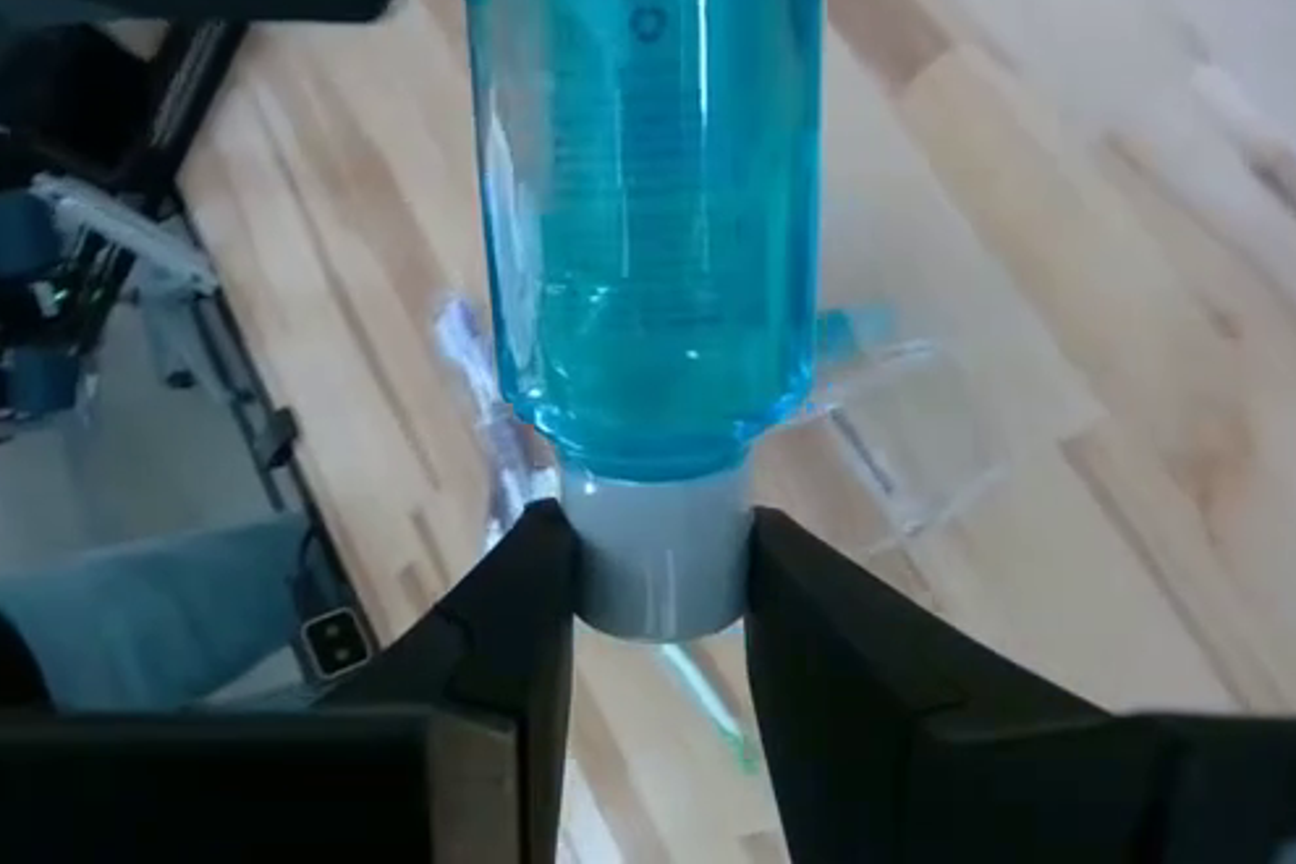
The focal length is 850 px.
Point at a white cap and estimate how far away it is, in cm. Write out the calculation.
Pixel: (661, 558)
Opposite edges: (580, 555), (748, 553)
Apparent size = √((748 - 580)² + (555 - 553)²) = 168 px
Physical size ≈ 1.9 cm
Depth = focal length · physical size / apparent size = 850 · 1.9 / 168 = 9.6 cm
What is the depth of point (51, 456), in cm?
307.6
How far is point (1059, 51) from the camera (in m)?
0.302
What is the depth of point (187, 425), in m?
2.474
